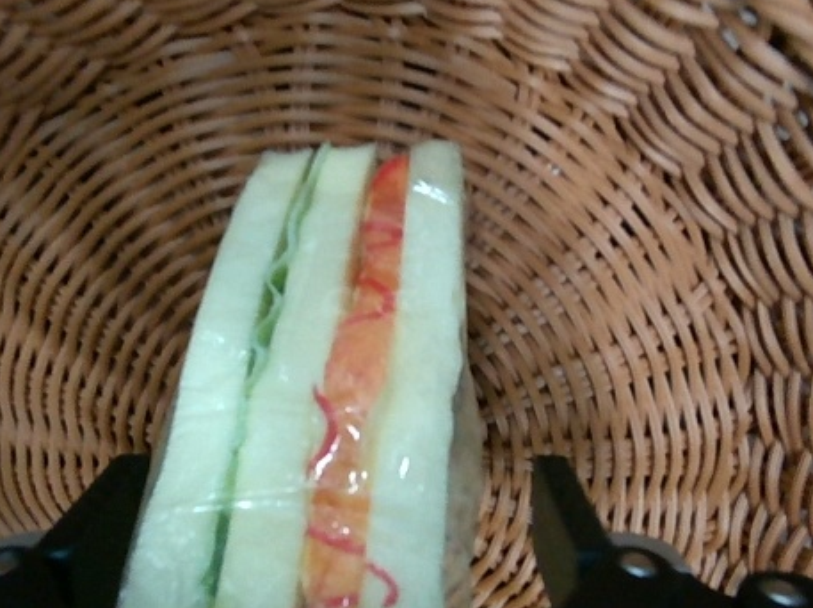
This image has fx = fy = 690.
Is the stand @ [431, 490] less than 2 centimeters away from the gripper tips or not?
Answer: can't see any stand
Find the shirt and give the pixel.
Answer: no shirt in view
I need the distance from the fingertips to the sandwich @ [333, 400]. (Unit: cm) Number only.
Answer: 5.5
